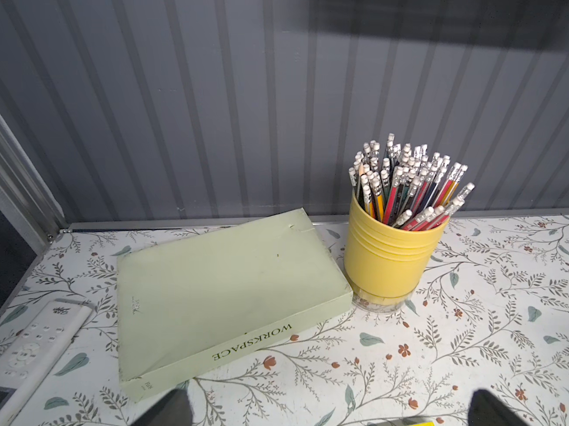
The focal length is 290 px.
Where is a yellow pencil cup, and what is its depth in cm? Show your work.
Location: (387, 253)
Opposite edges: (345, 251), (423, 270)
Size in the image = √((423 − 345)² + (270 − 251)²) = 80 px
Physical size ≈ 9.8 cm
Depth = focal length × physical size / size in the image = 290 × 9.8 / 80 = 35.5 cm
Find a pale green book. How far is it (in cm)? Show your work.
Location: (219, 293)
Opposite edges: (193, 236), (243, 355)
Size in the image = √((243 − 193)² + (355 − 236)²) = 129 px
Physical size ≈ 17.6 cm
Depth = focal length × physical size / size in the image = 290 × 17.6 / 129 = 39.6 cm
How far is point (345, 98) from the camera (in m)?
0.446
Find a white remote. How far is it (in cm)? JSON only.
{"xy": [39, 338], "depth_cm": 33.5}
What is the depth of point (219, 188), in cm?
51.7
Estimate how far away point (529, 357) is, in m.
0.388
